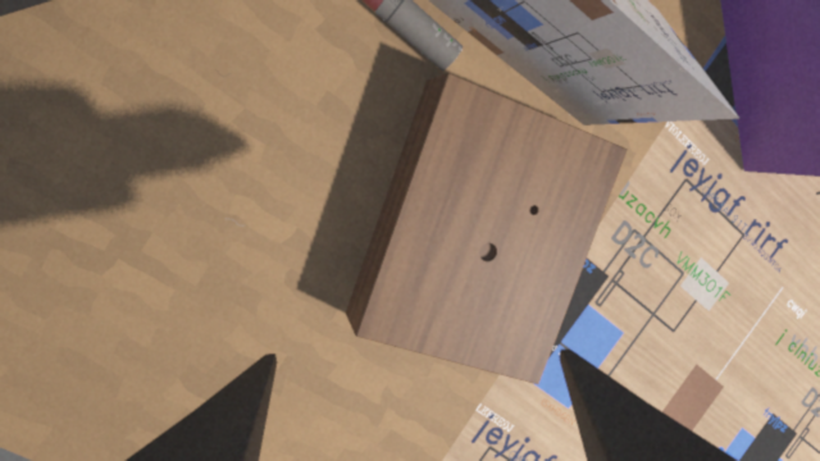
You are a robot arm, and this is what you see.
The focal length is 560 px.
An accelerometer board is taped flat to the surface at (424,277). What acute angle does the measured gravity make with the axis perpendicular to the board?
0°
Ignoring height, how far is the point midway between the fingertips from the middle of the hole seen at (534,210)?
80 mm
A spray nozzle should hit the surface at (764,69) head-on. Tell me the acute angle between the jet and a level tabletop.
0°
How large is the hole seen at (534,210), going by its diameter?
5 mm
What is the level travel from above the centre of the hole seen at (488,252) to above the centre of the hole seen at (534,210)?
28 mm
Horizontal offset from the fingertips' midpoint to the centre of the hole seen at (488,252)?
55 mm
